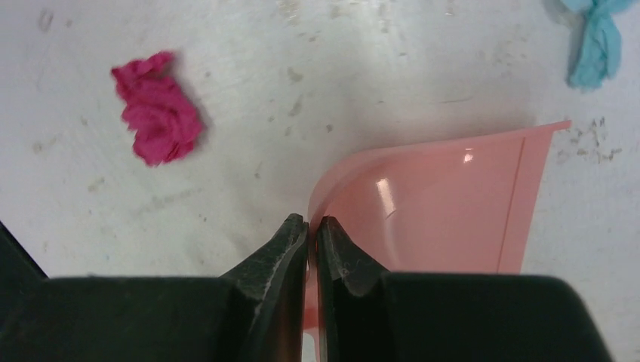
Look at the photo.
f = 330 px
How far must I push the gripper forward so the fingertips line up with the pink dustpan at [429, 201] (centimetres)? 2.8 cm.
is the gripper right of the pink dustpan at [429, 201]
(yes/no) No.
